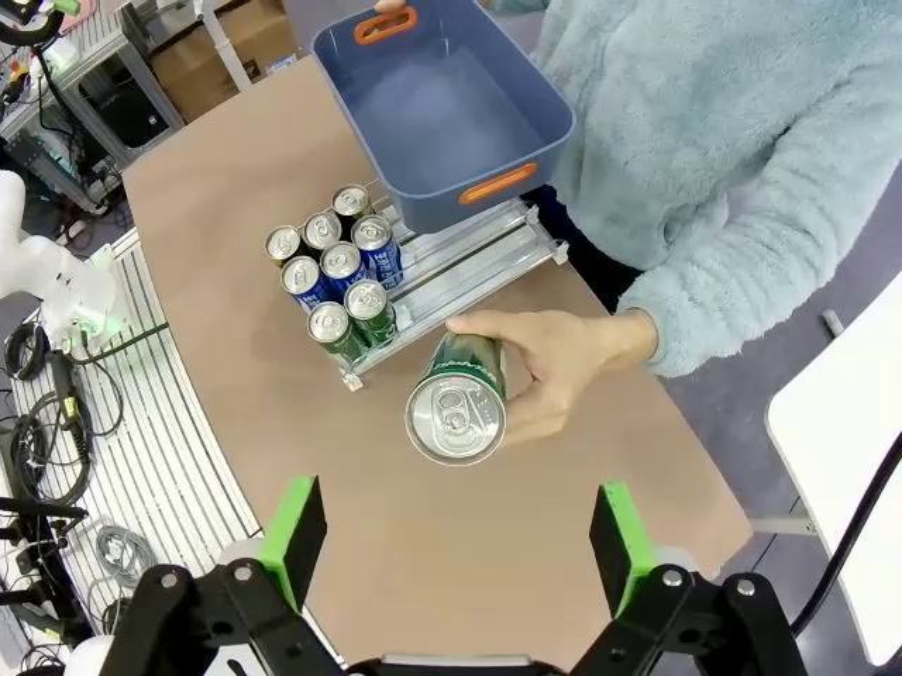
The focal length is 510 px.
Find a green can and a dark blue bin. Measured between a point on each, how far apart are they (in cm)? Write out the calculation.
Green can: pixel (368, 306), depth ≈ 59.9 cm
Dark blue bin: pixel (461, 126), depth ≈ 54.5 cm
Difference in the image plane ≈ 23.4 cm
Depth difference = 59.9 − 54.5 = 5.4 cm
Straight-line distance = √(difference in the image plane² + depth difference²) = √(23.4² + 5.4²) = 24.0 cm
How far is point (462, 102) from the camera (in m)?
0.552
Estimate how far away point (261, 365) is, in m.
0.733
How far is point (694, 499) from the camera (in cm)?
64.8
